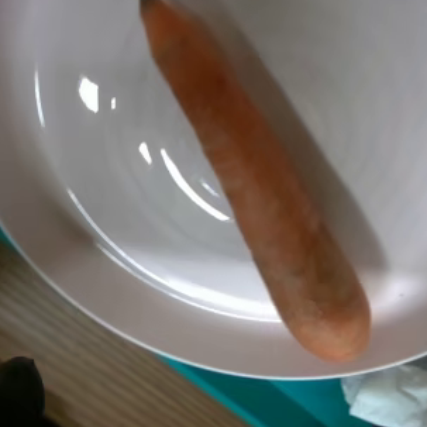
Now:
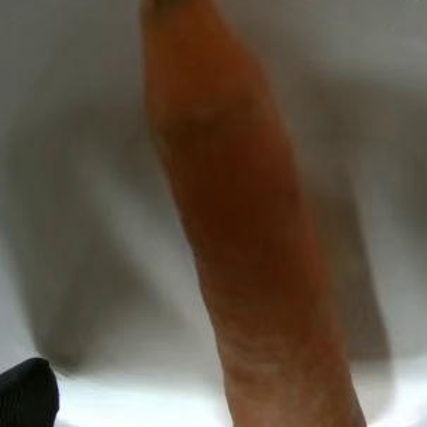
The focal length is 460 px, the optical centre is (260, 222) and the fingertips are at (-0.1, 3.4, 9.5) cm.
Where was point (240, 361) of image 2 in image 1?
[224, 184]
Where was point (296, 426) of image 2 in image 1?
[267, 224]
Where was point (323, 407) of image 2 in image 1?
[279, 210]
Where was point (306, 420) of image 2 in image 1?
[271, 219]
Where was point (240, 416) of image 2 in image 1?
[245, 231]
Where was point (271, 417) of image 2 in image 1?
[253, 221]
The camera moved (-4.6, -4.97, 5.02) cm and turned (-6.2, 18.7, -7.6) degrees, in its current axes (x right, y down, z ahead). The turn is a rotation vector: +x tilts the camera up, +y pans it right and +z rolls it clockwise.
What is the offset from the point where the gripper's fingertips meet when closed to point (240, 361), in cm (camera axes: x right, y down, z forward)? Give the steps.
Match in image 1: (224, 184)
Lens distortion: small
Corrected for the turn = (224, 184) rotated by (6.2, -18.7, 7.6) degrees = (71, 112)
Parallax in y = 112 − 361 = -249 px
Pixels from centre = 112 − 222 = -110 px
Depth = (focal length × move down − pixels from centre × move ahead) / parallax = (460 × (-4.97) − (-110) × 5.02) / (-249) = (-2286.2 − (-552.2)) / (-249) = -1734 / (-249) = 7.0 cm
Right of the camera = (x − centre x) × depth / focal length = (240 − 260) × 7.0 / 460 = -0.3 cm
Down from the camera = (y − centre y) × depth / focal length = (361 − 222) × 7.0 / 460 = 2.1 cm
Offset = (right, down, depth) − fingertips = (-0.3, 2.1, 7.0) − (-0.1, 3.4, 9.5) = (-0.2, -1.3, -2.5) cm
Between the fingers? no
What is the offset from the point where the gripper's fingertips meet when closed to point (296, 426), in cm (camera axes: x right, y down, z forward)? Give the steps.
Match in image 1: (267, 224)
Lens distortion: small
Corrected for the turn = (267, 224) rotated by (6.2, -18.7, 7.6) degrees = (115, 163)
Parallax in y = 163 − 426 = -263 px
Pixels from centre = 163 − 222 = -59 px
Depth = (focal length × move down − pixels from centre × move ahead) / parallax = (460 × (-4.97) − (-59) × 5.02) / (-263) = (-2286.2 − (-296.18)) / (-263) = -1990.02 / (-263) = 7.6 cm
Right of the camera = (x − centre x) × depth / focal length = (296 − 260) × 7.6 / 460 = 0.6 cm
Down from the camera = (y − centre y) × depth / focal length = (426 − 222) × 7.6 / 460 = 3.4 cm
Offset = (right, down, depth) − fingertips = (0.6, 3.4, 7.6) − (-0.1, 3.4, 9.5) = (0.7, 0.0, -1.9) cm
Between the fingers? yes
